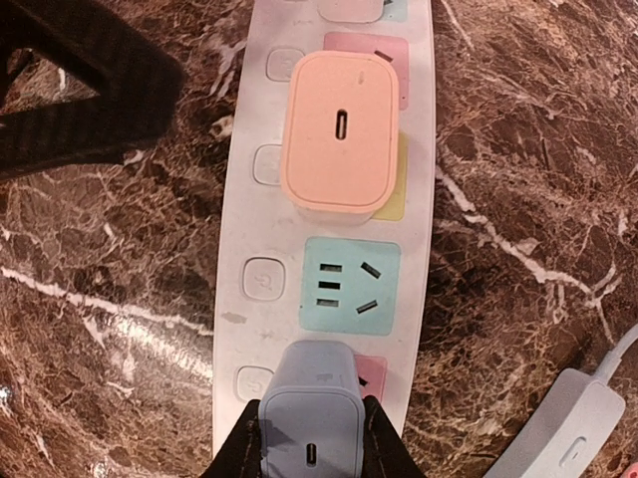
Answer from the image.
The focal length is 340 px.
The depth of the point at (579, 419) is 4.5 in.
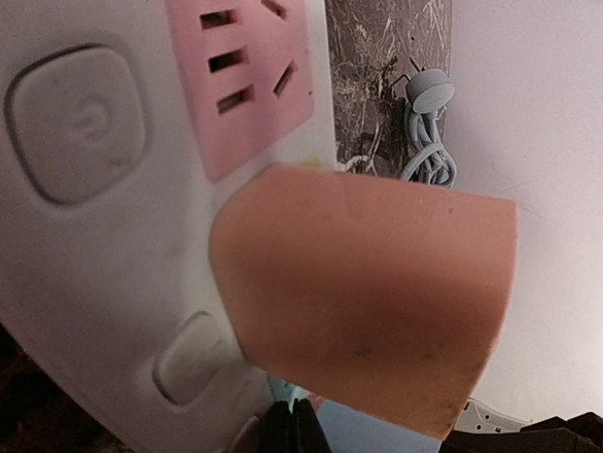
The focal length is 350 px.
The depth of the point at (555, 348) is 22.3 in.
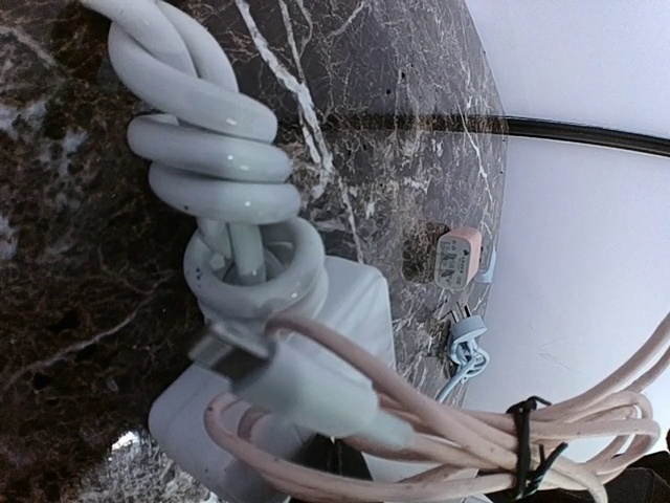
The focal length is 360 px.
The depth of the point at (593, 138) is 21.8 in.
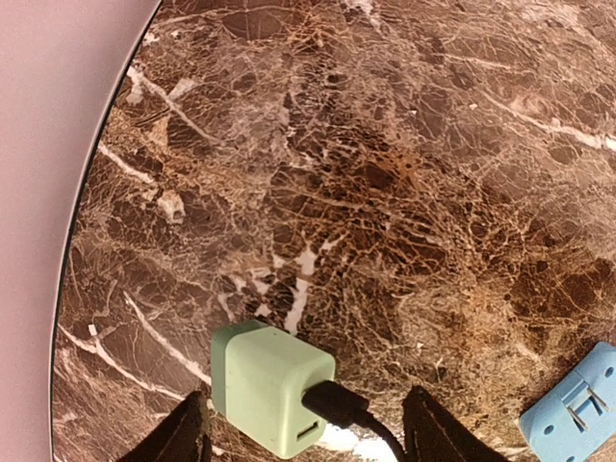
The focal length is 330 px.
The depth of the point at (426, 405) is 3.0 in.
